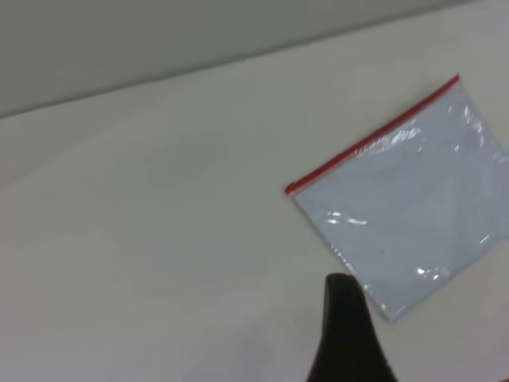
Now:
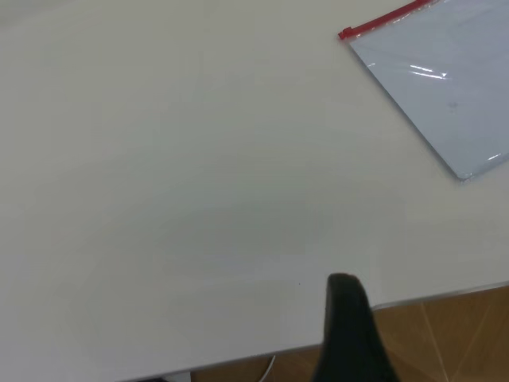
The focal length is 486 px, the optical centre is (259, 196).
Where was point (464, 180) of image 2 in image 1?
[393, 319]
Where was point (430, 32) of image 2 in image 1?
[358, 182]
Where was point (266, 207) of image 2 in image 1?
[239, 360]
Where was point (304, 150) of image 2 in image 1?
[266, 302]
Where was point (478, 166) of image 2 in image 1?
[403, 305]
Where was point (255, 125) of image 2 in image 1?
[224, 282]
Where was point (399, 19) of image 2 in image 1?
[332, 171]
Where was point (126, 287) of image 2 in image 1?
out of view
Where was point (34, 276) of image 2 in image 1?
out of view
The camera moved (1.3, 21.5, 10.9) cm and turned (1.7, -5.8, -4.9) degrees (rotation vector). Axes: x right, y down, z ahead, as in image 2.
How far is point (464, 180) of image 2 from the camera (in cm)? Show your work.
In image 1: (393, 319)
Lens distortion: small
Without the rotation = (393, 319) rotated by (-1.7, 5.8, 4.9) degrees = (437, 352)
Disparity in y = 352 − 180 = 172 px
Pixels from centre = 352 − 196 = 156 px
Depth = (focal length × move down − pixels from centre × move ahead) / disparity = (486 × 21.5 − 156 × 10.9) / 172 = (10449 − 1700.4) / 172 = 8748.6 / 172 = 50.9 cm
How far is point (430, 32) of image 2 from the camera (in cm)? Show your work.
In image 1: (358, 182)
Lens distortion: small
Without the rotation = (358, 182) rotated by (-1.7, 5.8, 4.9) degrees = (411, 207)
Disparity in y = 207 − 32 = 175 px
Pixels from centre = 207 − 196 = 11 px
Depth = (focal length × move down − pixels from centre × move ahead) / disparity = (486 × 21.5 − 11 × 10.9) / 175 = (10449 − 119.9) / 175 = 10329.1 / 175 = 59.0 cm
